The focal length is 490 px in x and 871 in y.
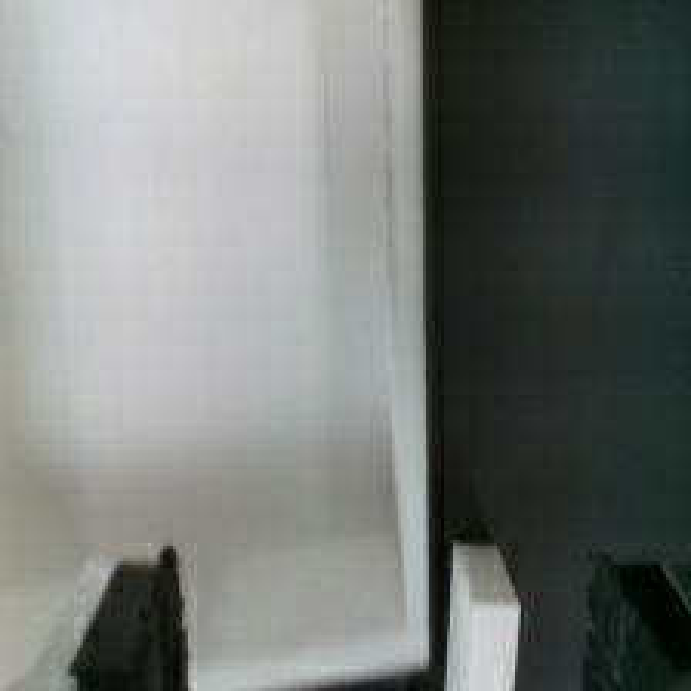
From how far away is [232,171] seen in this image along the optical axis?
0.20m

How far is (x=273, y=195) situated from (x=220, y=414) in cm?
6.0

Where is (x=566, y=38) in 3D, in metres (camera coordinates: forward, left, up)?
(0.206, -0.091, 0.071)

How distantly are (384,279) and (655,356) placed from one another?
12.9cm

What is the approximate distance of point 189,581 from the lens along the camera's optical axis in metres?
0.23

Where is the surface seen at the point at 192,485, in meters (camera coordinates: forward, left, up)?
(0.221, 0.071, -0.037)

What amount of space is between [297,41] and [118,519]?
14.3 centimetres

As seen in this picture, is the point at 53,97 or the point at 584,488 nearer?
the point at 53,97

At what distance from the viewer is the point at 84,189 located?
0.20m

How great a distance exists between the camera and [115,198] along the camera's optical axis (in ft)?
0.67

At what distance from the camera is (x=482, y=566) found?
22.6 centimetres

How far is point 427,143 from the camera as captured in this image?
0.682 feet

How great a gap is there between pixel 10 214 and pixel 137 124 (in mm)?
57

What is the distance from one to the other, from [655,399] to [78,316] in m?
0.26

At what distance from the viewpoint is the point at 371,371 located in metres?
0.22

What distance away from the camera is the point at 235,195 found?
8.10 inches

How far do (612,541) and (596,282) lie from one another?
0.242ft

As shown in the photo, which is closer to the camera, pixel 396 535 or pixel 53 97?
pixel 53 97

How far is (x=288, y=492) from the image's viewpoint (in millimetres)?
224

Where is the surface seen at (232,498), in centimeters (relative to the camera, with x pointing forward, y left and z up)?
(22.3, 5.4, -4.1)
